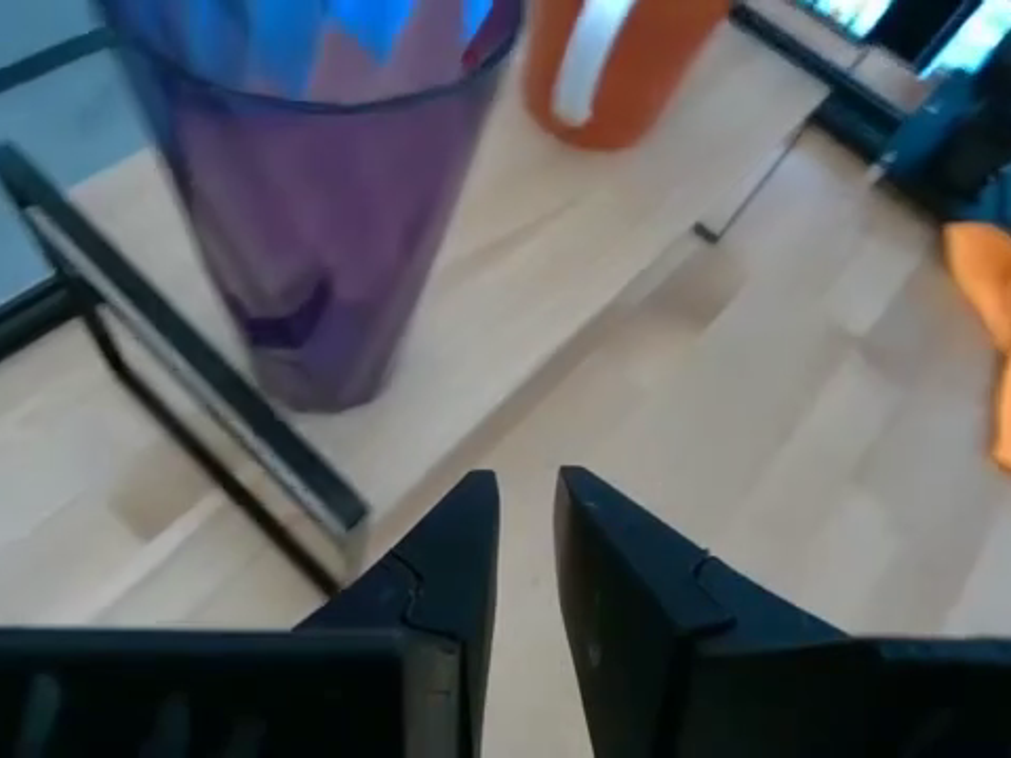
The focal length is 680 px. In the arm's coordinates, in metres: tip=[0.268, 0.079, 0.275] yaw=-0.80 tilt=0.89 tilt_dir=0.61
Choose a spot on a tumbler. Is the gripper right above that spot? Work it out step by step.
Tumbler: pixel (321, 190)
Going straight down, the gripper lands at: (381, 697)
Gap right in the image ≈ -0.041 m
Gap up in the image ≈ 0.073 m
Image right, in the arm's axes = (cos(yaw), sin(yaw)) = (cos(-0.80), sin(-0.80)) = (0.697, -0.717)
Image up, in the arm's axes = (-sin(yaw), cos(yaw)) = (0.717, 0.697)
Move = gap right × image right + gap up × image up = -0.041 × (0.697, -0.717) + 0.073 × (0.717, 0.697) = (0.024, 0.080) m
Target = tip + move = (0.268, 0.079) + (0.024, 0.080) = (0.292, 0.159) m
Distance to move = √(0.024² + 0.080²) = 0.084 m
Lined up (within 0.02 m)? 0.084 ≥ 0.02, so no
